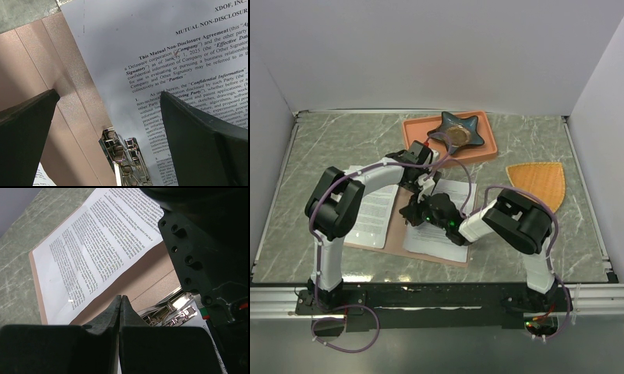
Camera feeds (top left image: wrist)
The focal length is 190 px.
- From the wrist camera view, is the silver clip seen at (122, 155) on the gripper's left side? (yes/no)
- no
